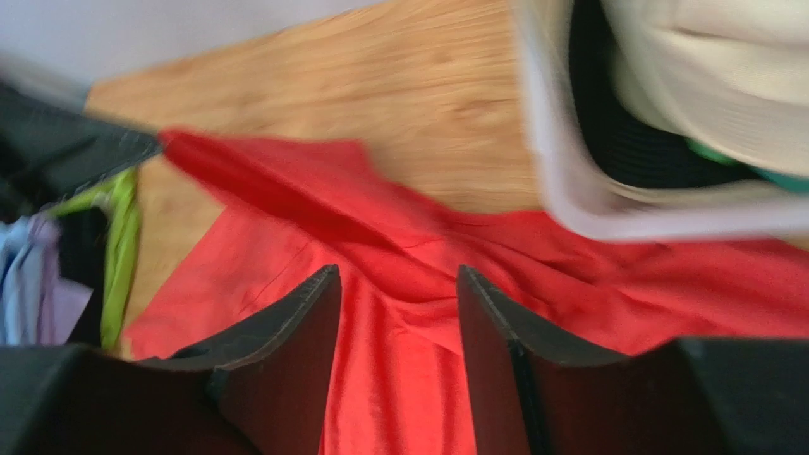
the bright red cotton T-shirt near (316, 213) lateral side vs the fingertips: left
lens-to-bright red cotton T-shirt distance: 0.34 metres
